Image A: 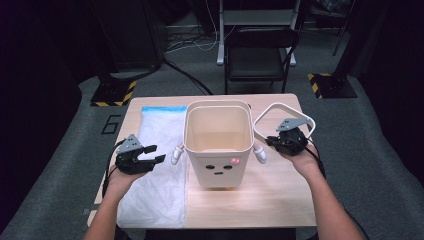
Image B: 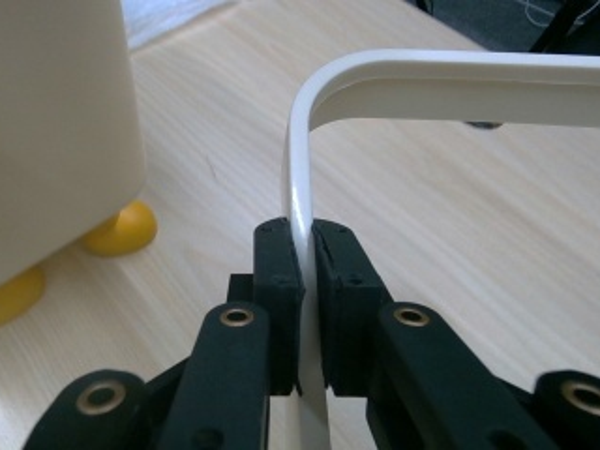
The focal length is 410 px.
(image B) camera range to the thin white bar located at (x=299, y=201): 114mm
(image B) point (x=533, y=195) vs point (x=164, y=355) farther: point (x=533, y=195)
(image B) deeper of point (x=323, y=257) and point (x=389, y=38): point (x=389, y=38)
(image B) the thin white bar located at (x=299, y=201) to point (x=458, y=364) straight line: 63mm
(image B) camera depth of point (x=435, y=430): 53mm
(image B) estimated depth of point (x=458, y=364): 62mm
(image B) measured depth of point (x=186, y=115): 311mm
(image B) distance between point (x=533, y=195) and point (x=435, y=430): 318mm
